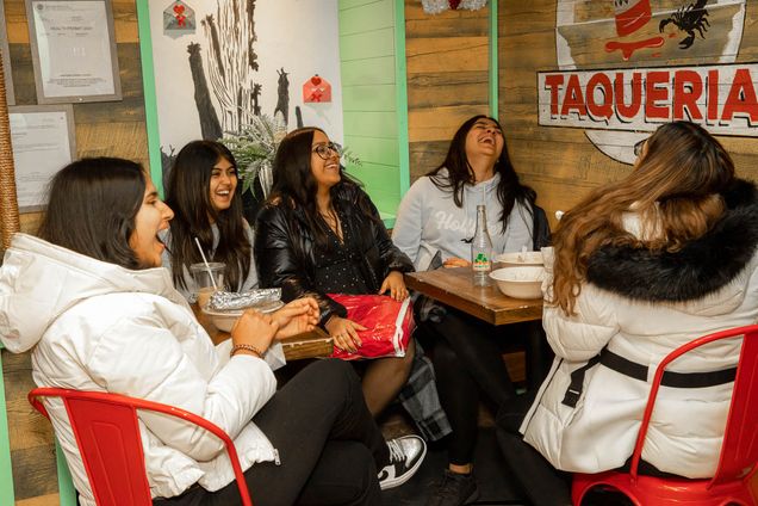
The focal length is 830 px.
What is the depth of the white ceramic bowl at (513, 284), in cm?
277.9
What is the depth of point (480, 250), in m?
3.109
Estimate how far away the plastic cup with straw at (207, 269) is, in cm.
283.8
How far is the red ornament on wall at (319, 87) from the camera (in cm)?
472.3
